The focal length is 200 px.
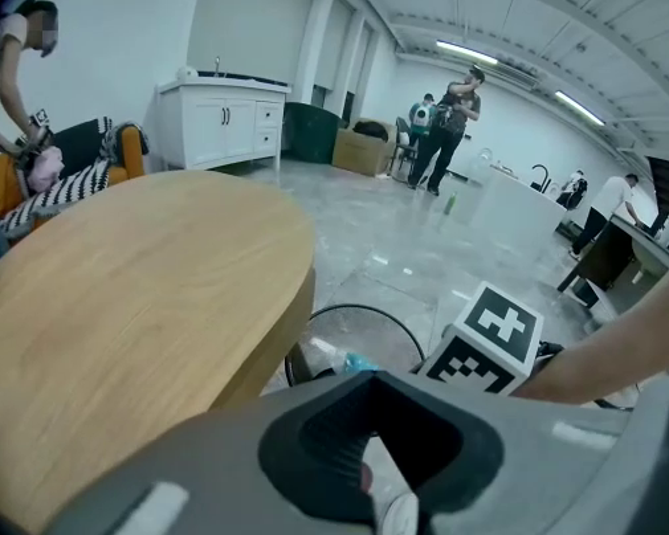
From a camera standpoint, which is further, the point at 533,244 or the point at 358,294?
the point at 533,244

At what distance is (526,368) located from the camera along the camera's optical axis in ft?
0.27

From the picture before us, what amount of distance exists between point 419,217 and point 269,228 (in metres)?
1.55

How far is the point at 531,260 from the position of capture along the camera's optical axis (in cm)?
134.3

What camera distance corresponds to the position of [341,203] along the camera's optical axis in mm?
1485

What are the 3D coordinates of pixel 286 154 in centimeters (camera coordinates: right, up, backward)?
(-69.7, 155.9, -260.9)

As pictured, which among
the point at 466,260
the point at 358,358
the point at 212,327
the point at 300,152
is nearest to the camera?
the point at 212,327

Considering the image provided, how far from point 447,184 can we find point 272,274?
3818mm

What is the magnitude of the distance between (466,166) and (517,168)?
1.27m

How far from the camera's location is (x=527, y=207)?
1180mm

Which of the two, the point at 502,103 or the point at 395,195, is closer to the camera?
the point at 395,195

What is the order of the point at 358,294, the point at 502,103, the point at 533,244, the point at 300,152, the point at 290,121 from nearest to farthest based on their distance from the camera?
1. the point at 358,294
2. the point at 533,244
3. the point at 290,121
4. the point at 300,152
5. the point at 502,103

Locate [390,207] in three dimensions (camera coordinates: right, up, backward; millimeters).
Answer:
(453, 509, -1592)

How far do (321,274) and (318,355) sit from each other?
1.237 ft

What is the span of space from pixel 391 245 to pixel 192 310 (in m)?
1.08

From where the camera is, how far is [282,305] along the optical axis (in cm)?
14.4

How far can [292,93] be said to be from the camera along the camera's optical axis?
2.28 metres

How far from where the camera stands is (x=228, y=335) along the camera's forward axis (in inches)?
4.74

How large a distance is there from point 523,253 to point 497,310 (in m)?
2.05

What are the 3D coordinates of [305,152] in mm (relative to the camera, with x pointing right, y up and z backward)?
(-401, 1432, -2365)

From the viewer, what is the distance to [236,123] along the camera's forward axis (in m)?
1.35

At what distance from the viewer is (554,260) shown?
1482 mm
